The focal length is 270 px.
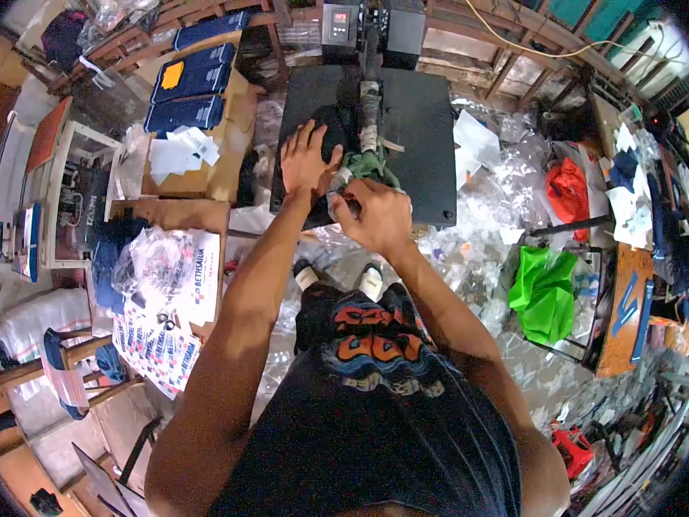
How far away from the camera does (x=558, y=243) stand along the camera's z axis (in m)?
1.13

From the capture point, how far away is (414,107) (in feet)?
1.77

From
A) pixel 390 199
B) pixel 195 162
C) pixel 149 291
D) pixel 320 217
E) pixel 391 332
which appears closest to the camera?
pixel 390 199

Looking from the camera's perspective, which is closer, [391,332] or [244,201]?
[391,332]

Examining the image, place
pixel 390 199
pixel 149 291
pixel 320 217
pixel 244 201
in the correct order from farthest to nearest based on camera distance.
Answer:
pixel 244 201, pixel 149 291, pixel 320 217, pixel 390 199

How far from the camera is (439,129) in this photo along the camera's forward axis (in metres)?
0.53

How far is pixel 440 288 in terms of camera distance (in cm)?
37.7

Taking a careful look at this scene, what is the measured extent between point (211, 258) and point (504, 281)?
59.98 inches

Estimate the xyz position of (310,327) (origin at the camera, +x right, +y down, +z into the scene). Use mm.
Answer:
(-70, 143, 527)

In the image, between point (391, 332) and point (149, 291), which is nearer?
point (391, 332)

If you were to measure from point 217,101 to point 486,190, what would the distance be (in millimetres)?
1420

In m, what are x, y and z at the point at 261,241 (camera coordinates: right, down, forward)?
(-0.125, -0.025, 0.389)

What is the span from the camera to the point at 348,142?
488mm

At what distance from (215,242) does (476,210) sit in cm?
133.3

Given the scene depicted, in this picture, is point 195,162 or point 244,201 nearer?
point 195,162

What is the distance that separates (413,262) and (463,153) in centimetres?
128.3

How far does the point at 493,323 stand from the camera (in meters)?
1.38

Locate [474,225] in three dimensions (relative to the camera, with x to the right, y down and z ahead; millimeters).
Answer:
(754, -186, 1394)

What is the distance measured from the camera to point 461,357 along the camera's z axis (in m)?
0.34

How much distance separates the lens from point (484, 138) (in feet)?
4.49

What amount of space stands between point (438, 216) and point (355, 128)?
252mm

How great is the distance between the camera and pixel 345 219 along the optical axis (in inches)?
15.98

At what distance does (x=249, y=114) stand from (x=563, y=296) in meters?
2.12
